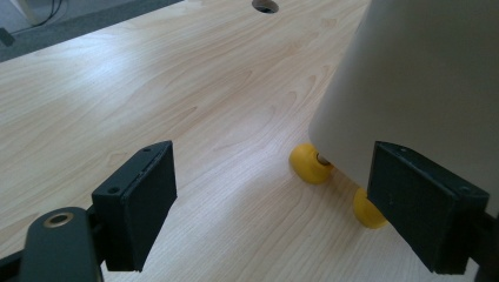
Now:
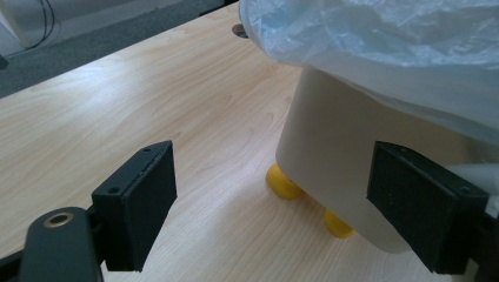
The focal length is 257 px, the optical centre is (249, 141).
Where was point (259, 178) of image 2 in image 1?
[282, 159]
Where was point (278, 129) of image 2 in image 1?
[302, 109]
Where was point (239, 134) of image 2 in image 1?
[260, 112]
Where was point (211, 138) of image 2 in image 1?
[229, 114]
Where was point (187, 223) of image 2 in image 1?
[204, 204]
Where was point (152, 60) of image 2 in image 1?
[166, 30]
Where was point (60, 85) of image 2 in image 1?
[67, 51]
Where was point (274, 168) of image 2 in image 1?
[299, 149]
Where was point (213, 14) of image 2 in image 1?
out of view
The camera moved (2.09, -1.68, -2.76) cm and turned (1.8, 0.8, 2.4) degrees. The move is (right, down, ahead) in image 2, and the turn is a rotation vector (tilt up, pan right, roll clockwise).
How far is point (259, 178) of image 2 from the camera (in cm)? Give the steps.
In image 1: (282, 159)
Lens distortion: small
With the camera's turn undone = (282, 159) rotated by (-1.8, -0.8, -2.4) degrees = (279, 166)
Disparity in x = 279 - 259 = 20 px
Pixels from centre = 279 - 249 = 30 px
Depth = (focal length · move right - pixels from centre · move ahead) / disparity = (257 · 2.09 - 30 · (-2.76)) / 20 = (537.13 - (-82.8)) / 20 = 619.93 / 20 = 31.0 cm
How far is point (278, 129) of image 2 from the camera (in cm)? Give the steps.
In image 1: (302, 109)
Lens distortion: small
With the camera's turn undone = (302, 109) rotated by (-1.8, -0.8, -2.4) degrees = (297, 115)
Disparity in x = 297 - 278 = 19 px
Pixels from centre = 297 - 249 = 48 px
Depth = (focal length · move right - pixels from centre · move ahead) / disparity = (257 · 2.09 - 48 · (-2.76)) / 19 = (537.13 - (-132.48)) / 19 = 669.61 / 19 = 35.2 cm
